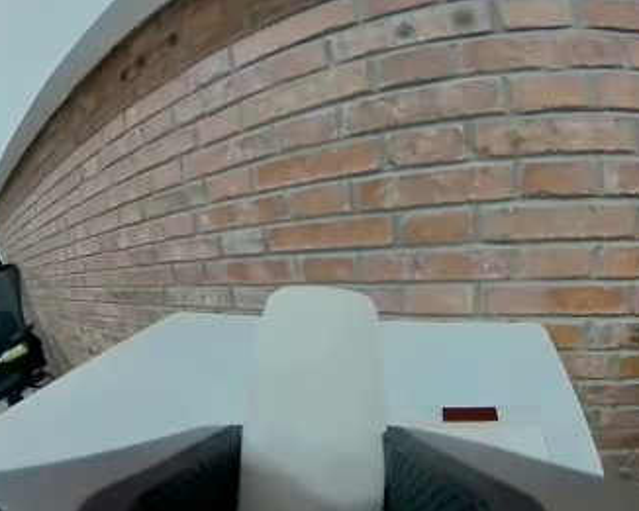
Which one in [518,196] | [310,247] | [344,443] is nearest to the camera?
[344,443]

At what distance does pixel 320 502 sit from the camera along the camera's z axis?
72 millimetres

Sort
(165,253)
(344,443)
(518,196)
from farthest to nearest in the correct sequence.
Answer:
(165,253)
(518,196)
(344,443)

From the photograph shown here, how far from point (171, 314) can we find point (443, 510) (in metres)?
0.825

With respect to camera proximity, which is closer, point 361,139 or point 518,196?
point 518,196

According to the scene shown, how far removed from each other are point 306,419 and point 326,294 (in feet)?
0.159

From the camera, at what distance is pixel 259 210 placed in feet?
1.786

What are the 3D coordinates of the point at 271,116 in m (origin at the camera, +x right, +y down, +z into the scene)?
(-0.082, -0.240, 0.488)

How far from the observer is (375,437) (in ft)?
0.286

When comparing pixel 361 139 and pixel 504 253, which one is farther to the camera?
pixel 361 139

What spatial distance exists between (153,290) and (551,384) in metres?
0.876

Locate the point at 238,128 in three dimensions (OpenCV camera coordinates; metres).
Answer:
(-0.148, -0.236, 0.520)

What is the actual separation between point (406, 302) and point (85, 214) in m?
1.010

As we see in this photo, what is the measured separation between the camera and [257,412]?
0.088m

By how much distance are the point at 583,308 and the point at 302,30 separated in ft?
2.001

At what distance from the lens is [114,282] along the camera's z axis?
84.9 cm

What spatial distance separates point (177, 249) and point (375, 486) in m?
0.697

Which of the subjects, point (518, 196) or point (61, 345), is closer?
point (518, 196)

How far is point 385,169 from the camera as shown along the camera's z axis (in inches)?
17.12

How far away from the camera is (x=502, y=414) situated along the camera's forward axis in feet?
0.545

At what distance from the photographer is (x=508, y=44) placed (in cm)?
31.8

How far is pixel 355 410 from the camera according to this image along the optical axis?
9.1 centimetres

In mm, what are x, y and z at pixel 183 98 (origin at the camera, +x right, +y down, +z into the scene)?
(-279, -330, 555)
